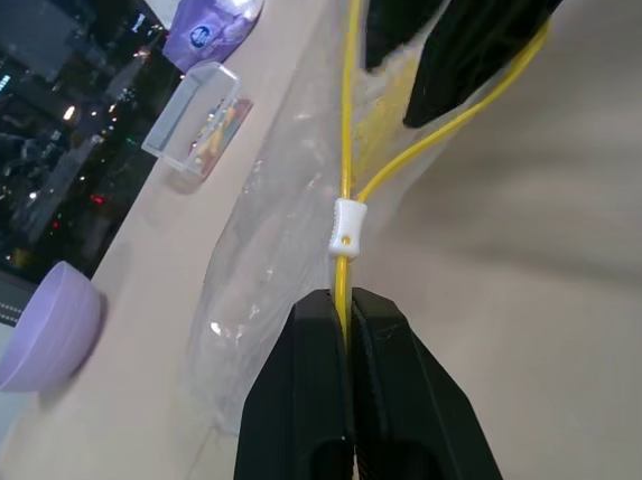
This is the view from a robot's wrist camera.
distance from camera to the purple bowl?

Approximately 15.8 in

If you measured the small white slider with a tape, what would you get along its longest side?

Approximately 0.5 in

